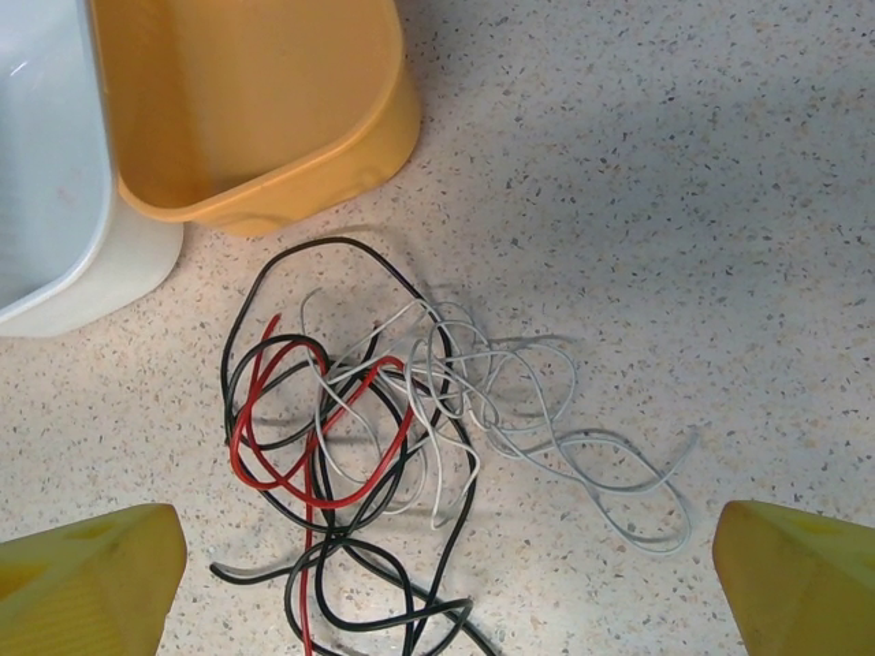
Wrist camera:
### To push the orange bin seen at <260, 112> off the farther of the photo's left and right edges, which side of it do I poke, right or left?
left

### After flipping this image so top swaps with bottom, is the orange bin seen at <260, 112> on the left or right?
left

